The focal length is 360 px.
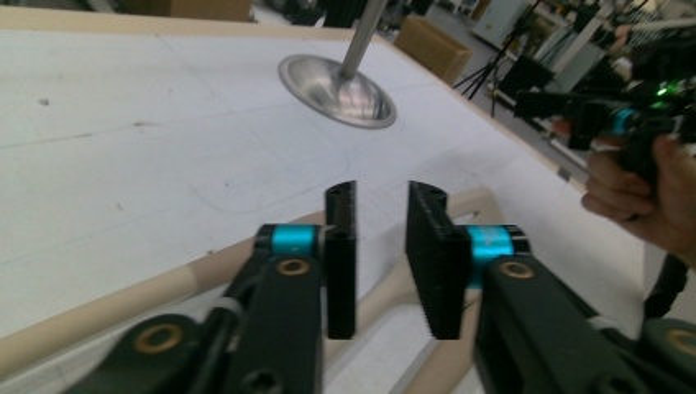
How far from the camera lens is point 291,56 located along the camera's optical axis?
425 mm

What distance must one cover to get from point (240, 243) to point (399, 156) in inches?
8.55

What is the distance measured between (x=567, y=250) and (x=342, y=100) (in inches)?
11.29

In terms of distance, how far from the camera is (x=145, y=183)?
21.8 centimetres

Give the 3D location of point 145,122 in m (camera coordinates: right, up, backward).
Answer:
(-0.146, 0.054, -0.255)

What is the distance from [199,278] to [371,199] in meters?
0.156

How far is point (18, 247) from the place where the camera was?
0.164 metres

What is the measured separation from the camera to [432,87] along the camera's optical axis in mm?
570

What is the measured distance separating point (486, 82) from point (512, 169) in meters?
2.526

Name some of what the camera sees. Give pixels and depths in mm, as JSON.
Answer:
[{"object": "beige utensil handle", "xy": [123, 299], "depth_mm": 166}]

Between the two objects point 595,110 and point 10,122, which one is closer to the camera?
point 10,122

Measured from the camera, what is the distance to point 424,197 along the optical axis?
3.89 inches

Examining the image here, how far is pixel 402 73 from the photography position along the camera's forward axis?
56.1 cm

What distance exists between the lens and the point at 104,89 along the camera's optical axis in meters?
0.260

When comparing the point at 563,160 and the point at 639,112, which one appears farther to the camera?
the point at 563,160

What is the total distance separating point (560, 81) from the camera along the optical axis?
2963mm

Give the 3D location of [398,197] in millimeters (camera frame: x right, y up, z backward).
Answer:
(44, -1, -315)

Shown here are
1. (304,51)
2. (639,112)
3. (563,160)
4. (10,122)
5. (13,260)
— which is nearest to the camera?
(13,260)
